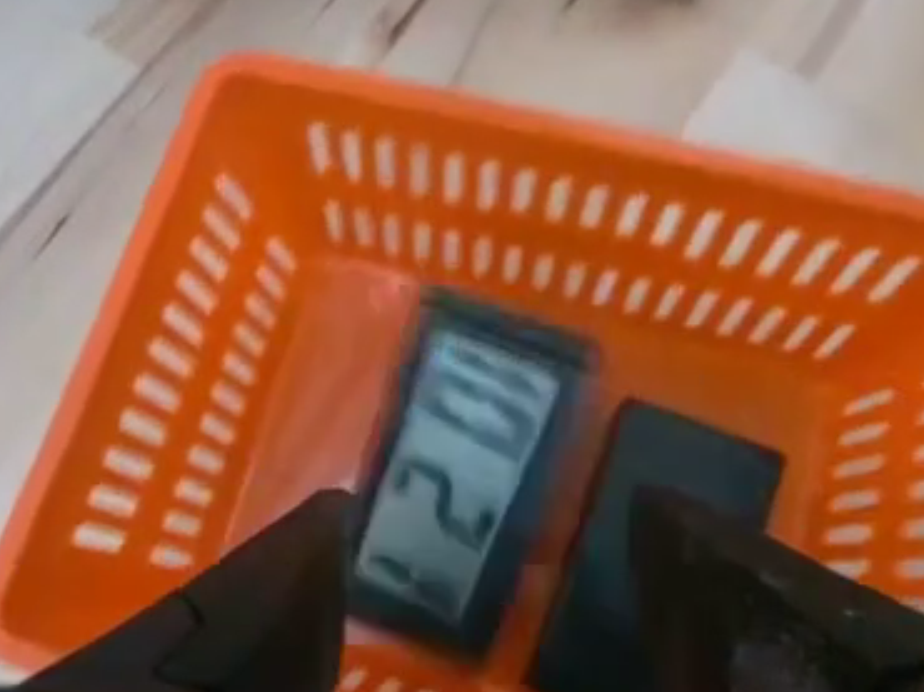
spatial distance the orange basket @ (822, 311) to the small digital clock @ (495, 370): 6.8 cm
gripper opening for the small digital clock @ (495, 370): 3.3 cm
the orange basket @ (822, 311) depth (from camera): 16.2 cm
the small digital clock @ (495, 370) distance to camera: 15.5 cm
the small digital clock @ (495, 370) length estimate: 6.2 cm
